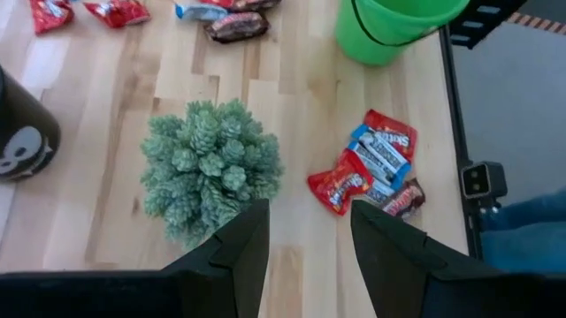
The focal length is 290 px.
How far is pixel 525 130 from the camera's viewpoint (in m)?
1.485

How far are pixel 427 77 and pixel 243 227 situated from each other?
487 mm

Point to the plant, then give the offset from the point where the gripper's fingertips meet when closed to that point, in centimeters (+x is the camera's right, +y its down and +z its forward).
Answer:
(210,168), offset (-7.4, -1.4, 13.7)

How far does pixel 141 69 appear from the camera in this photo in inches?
16.29

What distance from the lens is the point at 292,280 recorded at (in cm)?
35.8

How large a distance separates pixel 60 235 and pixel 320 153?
343mm

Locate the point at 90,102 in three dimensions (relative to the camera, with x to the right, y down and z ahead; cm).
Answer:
(-26.9, -8.3, 39.1)

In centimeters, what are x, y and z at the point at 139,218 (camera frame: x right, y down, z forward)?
(-18.3, 7.1, 35.7)

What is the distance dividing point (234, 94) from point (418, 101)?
288 millimetres

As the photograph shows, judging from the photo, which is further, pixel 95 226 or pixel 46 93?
pixel 46 93

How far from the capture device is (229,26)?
426 millimetres

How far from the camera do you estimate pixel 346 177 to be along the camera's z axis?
37.6 cm

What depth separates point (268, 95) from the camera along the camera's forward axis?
426mm

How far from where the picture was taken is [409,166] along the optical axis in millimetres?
409

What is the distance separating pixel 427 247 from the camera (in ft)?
0.224

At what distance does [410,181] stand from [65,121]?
1.556 feet

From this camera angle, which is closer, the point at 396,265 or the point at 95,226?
the point at 396,265

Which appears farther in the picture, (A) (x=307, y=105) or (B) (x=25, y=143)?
(A) (x=307, y=105)
